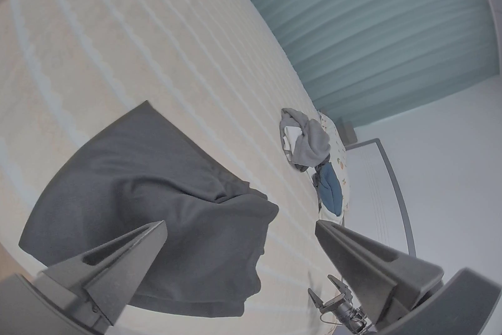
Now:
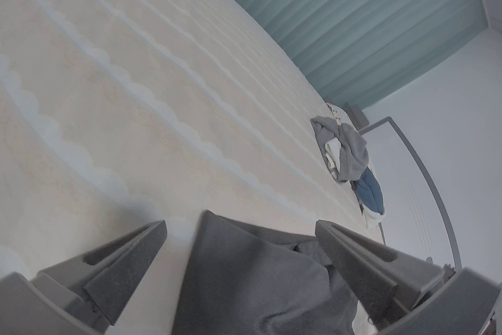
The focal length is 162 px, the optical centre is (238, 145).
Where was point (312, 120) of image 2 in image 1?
[283, 109]
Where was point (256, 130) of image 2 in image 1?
[209, 85]
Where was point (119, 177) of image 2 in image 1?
[110, 69]
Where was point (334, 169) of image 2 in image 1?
[289, 151]
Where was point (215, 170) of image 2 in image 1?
[163, 89]
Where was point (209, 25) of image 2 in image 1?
[205, 13]
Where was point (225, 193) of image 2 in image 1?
[164, 103]
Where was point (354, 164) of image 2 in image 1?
[308, 151]
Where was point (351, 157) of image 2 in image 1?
[306, 144]
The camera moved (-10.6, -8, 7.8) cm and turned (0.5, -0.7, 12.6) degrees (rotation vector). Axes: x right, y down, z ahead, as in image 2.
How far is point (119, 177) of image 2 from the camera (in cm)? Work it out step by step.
In image 1: (110, 69)
Lens distortion: too large to triangulate
Depth ≈ 9.1 cm
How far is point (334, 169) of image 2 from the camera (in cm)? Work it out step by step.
In image 1: (289, 151)
Lens distortion: too large to triangulate
Depth ≈ 41.9 cm
